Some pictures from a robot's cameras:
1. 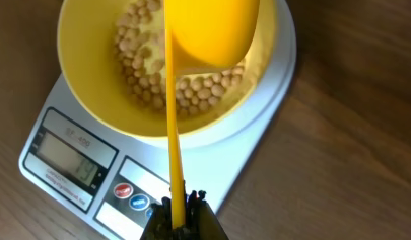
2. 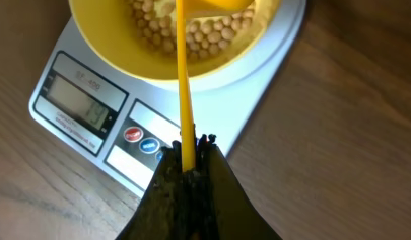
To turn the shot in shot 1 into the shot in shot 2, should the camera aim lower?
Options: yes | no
yes
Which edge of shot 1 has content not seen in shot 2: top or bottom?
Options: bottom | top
top
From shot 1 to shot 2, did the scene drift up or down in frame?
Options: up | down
up
